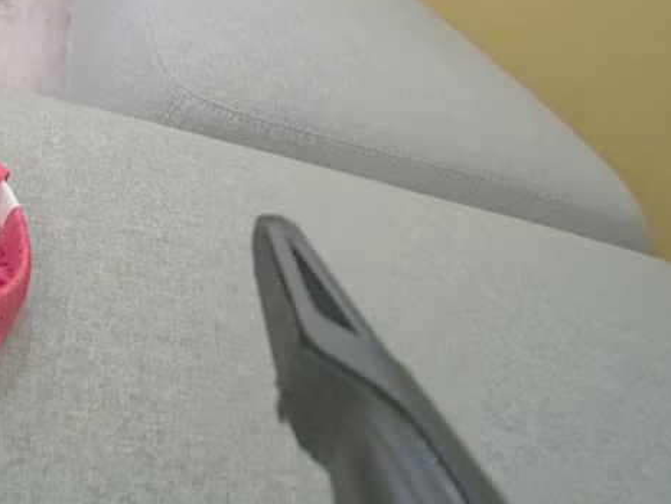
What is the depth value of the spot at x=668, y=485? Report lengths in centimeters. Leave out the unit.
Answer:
33.4
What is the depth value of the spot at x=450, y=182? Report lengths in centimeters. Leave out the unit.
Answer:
69.0
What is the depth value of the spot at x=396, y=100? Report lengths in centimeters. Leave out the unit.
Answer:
70.8
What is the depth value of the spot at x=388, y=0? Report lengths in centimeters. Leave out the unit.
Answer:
105.0
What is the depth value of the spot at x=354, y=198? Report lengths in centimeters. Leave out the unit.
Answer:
44.3
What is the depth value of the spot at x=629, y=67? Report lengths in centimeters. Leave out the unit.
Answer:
95.8
